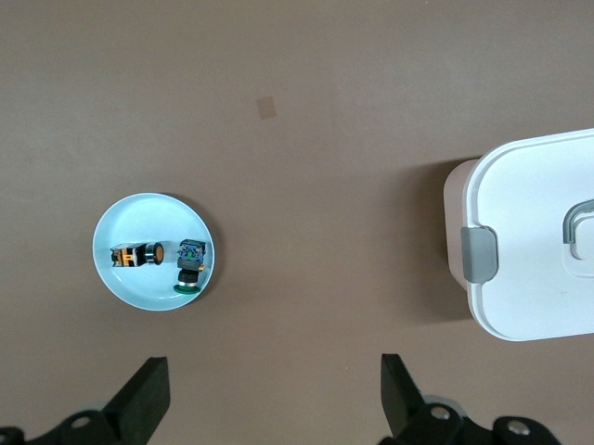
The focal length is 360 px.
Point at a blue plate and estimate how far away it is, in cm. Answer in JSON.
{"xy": [139, 292], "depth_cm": 56.8}
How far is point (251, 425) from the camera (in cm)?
61.5
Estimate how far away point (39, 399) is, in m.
0.605
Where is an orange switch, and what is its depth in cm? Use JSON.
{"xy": [136, 255], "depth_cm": 52.0}
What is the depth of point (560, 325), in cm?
41.5
